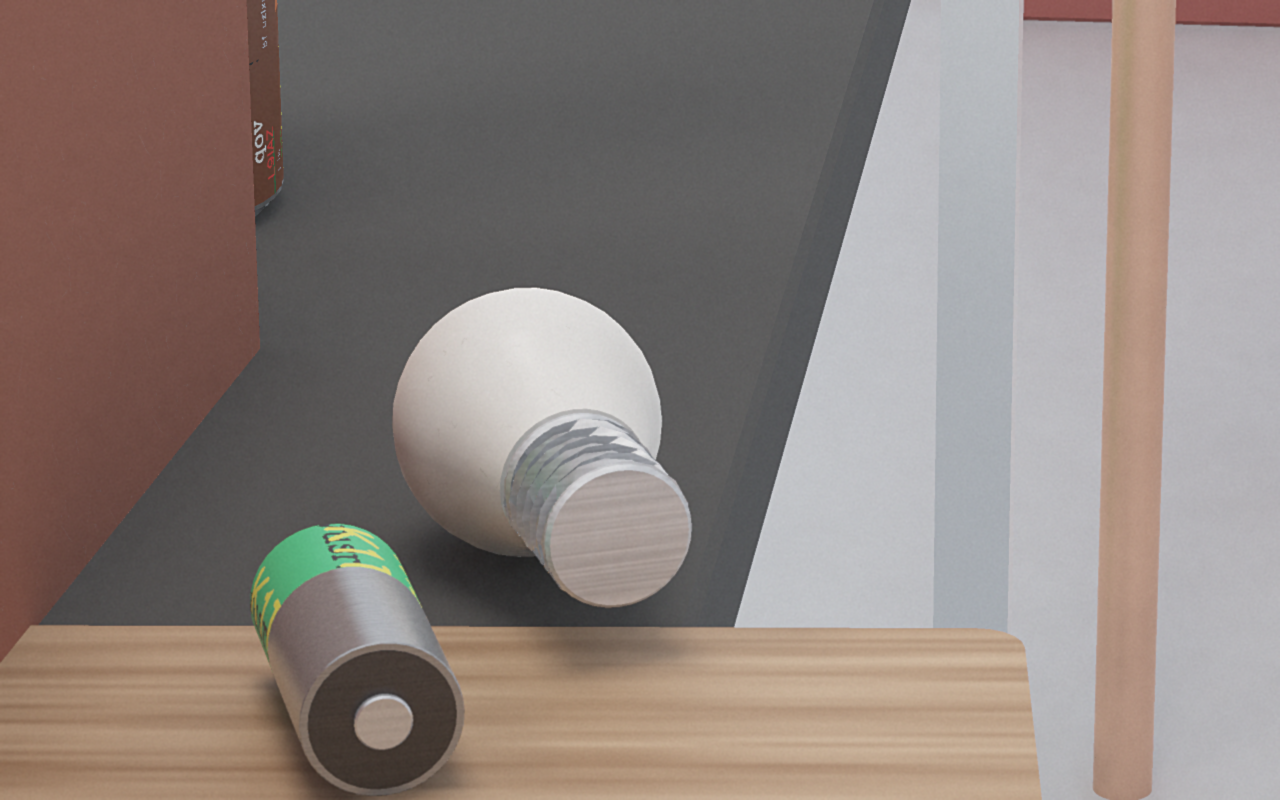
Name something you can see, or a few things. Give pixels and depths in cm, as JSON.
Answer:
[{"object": "bulb", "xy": [543, 443], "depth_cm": 81.7}]

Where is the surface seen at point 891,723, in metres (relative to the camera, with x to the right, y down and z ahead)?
(0.040, 0.052, 0.791)

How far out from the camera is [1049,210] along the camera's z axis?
3.137m

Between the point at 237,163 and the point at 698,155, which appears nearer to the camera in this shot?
the point at 237,163

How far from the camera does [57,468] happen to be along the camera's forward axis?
33.06 inches

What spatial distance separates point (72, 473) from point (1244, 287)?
2.200 meters

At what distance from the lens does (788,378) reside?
983 mm

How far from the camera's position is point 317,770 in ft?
2.503

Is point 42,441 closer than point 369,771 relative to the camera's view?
No

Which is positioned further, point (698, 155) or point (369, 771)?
point (698, 155)

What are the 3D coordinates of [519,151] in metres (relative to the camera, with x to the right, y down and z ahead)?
(-0.026, -0.054, 1.075)

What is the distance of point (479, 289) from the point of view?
991 millimetres

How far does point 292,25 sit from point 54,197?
343mm

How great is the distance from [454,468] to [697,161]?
0.246 m

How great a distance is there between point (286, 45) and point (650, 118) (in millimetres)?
103

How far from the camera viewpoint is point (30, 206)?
817 mm

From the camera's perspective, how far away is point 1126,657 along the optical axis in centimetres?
229.8

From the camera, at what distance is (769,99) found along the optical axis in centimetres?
110.9
